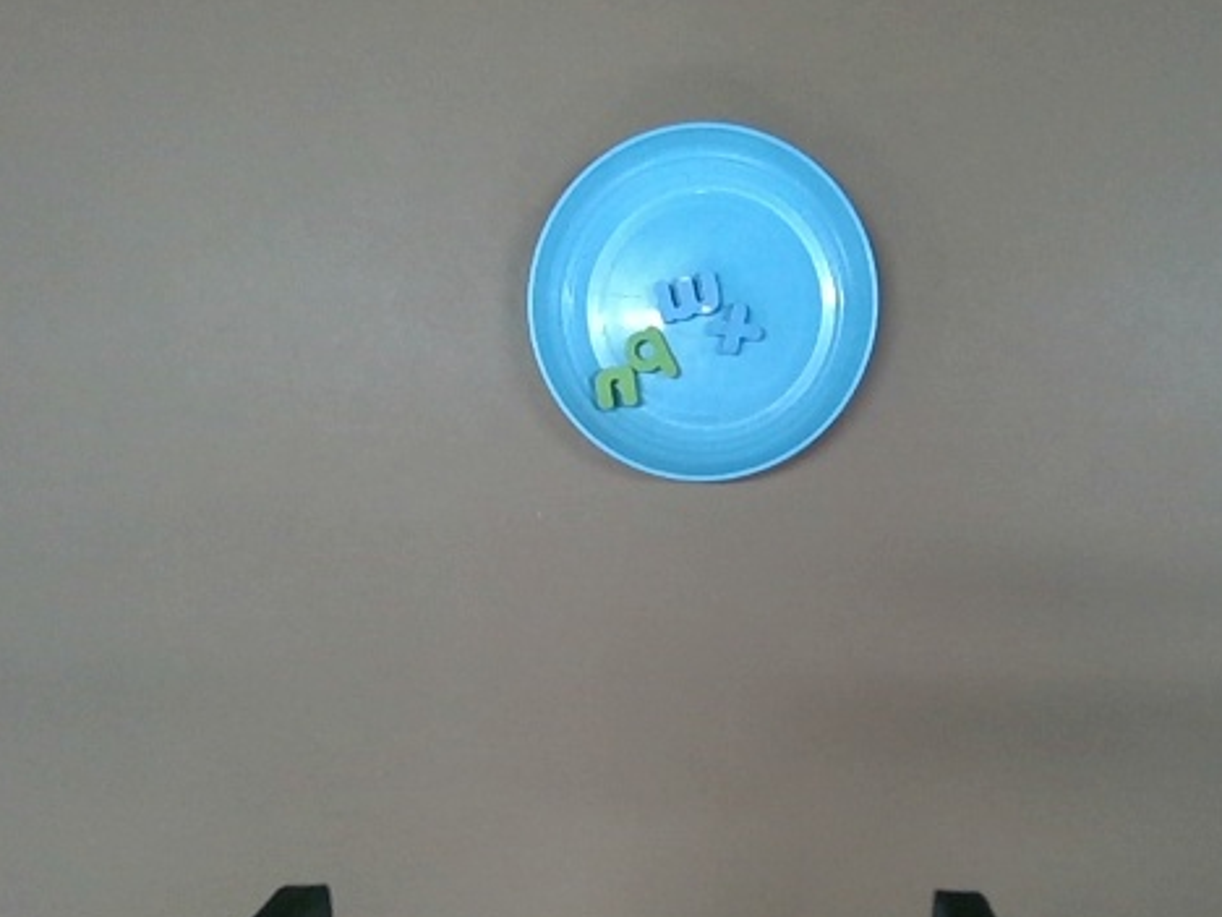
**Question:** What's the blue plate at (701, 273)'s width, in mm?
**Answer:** About 199 millimeters

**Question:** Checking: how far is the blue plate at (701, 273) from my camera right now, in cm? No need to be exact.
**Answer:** About 59 centimeters

